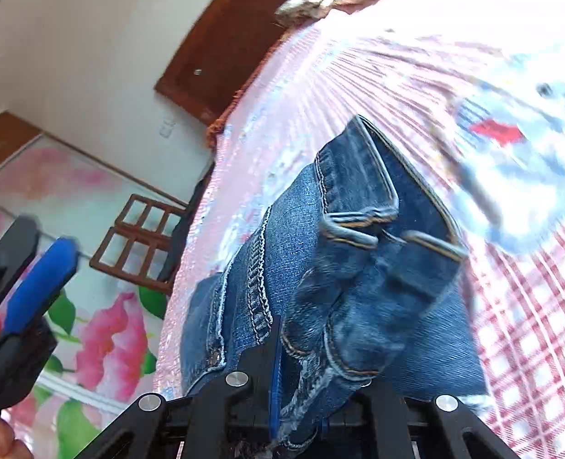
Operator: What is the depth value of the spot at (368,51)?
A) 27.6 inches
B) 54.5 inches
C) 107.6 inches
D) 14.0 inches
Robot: D)
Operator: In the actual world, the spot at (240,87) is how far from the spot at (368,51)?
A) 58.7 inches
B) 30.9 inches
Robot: A)
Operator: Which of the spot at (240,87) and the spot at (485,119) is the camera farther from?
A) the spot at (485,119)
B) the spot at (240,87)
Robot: B)
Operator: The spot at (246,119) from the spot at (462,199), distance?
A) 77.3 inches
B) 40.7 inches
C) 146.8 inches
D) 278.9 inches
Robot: B)
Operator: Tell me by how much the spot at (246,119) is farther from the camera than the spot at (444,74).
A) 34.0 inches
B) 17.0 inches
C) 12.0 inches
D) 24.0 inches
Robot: A)
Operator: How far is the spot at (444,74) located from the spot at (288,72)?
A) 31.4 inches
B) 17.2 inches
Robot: A)
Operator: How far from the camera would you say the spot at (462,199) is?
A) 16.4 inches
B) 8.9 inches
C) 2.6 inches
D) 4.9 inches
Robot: D)
